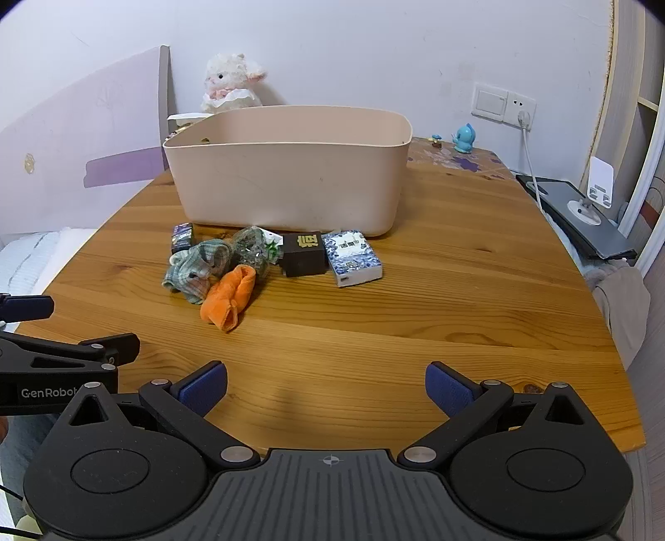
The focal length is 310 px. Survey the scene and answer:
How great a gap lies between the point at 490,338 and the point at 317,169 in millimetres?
233

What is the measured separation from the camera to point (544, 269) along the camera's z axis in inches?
13.12

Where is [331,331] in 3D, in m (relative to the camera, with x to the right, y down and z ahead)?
(-0.001, 0.035, 0.267)

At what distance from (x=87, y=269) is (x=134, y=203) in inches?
6.99

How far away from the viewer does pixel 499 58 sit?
0.508 meters

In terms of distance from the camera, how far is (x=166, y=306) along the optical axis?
285 mm

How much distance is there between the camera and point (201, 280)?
0.267 metres

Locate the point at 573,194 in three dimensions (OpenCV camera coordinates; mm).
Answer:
(642, -257, 610)

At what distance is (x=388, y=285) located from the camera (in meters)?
0.309

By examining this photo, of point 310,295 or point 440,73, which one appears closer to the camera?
point 310,295

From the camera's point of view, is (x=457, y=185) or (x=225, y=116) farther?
(x=457, y=185)

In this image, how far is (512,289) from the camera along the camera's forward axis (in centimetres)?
30.6

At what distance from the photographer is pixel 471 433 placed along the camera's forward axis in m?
0.063

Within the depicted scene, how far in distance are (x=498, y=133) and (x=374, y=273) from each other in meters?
0.651

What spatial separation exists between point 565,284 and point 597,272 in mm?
223

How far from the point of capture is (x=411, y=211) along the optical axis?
0.416 metres

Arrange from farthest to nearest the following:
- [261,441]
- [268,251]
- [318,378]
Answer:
[268,251] > [318,378] > [261,441]

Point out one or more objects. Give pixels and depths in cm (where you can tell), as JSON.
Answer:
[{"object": "crinkly clear packet", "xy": [252, 250]}, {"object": "wooden table", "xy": [416, 325], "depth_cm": 27.2}, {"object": "blue-and-white patterned box", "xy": [352, 258], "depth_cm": 30.1}, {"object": "green-grey striped cloth", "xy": [198, 266], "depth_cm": 26.1}, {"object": "beige plastic bin", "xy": [287, 183], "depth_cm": 30.8}, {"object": "grey stand", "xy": [582, 212], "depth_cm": 53.5}]
